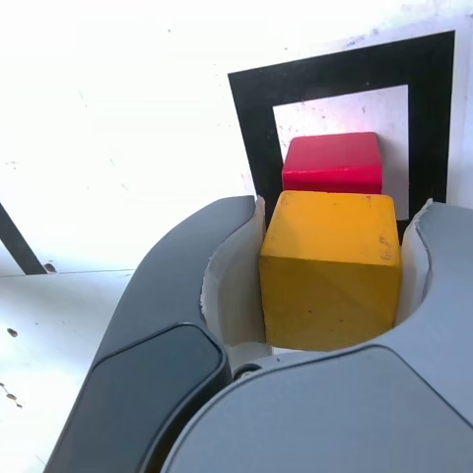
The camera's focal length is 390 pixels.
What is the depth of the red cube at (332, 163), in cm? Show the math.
Real size ≈ 4.1 cm
Edges: (284, 163), (381, 163)
Size in pixels = 381 - 284 = 97 px
Depth = focal length × real size / size in pixels = 390 × 4.1 / 97 = 16.5 cm
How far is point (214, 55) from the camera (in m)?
0.175
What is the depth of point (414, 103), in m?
0.173
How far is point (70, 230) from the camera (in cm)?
25.2
